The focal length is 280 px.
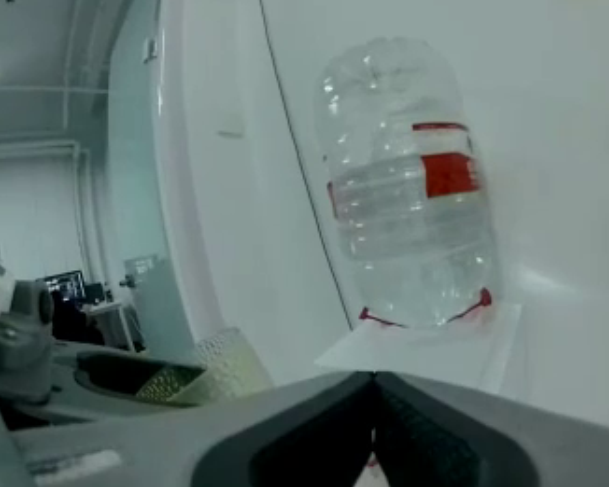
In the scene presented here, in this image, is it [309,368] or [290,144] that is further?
[309,368]

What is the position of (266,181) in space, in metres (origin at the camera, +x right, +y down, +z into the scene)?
(-0.128, -0.199, 0.921)

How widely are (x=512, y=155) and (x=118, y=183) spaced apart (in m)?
1.622

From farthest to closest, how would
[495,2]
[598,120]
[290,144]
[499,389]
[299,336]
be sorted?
[299,336], [290,144], [495,2], [598,120], [499,389]

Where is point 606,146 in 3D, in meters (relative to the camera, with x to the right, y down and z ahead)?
(0.492, -0.163, 0.281)

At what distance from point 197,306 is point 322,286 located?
37.4 cm

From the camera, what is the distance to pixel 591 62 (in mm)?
264

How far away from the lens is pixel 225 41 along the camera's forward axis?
3.021ft

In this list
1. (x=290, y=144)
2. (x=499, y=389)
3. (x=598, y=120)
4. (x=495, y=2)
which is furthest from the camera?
(x=290, y=144)

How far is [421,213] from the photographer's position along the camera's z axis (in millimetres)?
340

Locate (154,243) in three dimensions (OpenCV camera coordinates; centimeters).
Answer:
(-51.9, 0.3, 96.0)

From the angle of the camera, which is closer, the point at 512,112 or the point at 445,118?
the point at 445,118

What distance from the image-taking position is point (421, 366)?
34.1 centimetres

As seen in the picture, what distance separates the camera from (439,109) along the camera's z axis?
33.2 centimetres

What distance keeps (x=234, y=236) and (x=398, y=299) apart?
0.638 meters

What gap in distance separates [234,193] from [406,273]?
27.53 inches

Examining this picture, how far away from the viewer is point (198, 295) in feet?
2.755

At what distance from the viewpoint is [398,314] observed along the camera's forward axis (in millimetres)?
422

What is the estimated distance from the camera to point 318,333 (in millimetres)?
867

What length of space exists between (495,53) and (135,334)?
418.6 cm

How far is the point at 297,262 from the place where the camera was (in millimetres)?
873

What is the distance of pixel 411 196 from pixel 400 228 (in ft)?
0.148

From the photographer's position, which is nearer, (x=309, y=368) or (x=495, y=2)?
(x=495, y=2)
